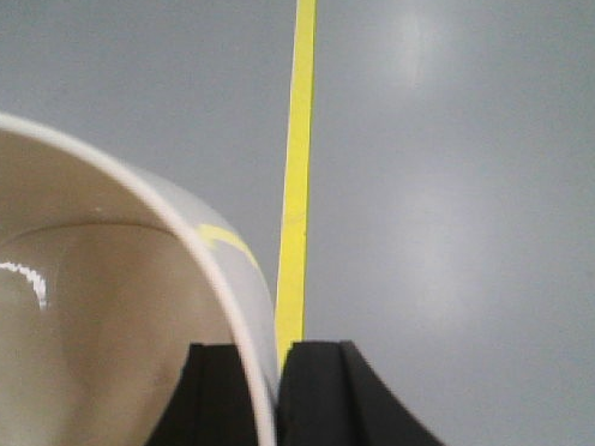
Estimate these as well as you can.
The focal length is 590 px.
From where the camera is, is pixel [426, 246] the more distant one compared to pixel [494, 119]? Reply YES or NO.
NO.
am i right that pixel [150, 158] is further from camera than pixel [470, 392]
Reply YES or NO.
YES.
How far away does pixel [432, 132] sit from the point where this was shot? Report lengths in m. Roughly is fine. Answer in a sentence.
The estimated depth of pixel [432, 132] from the camera is 1.5 metres.
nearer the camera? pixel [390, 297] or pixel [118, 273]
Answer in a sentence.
Pixel [390, 297] and pixel [118, 273] differ in depth, and the closer of them is pixel [118, 273].
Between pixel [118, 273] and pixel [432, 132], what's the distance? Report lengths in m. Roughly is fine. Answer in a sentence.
The segment joining pixel [118, 273] and pixel [432, 132] has a length of 1.4 metres.
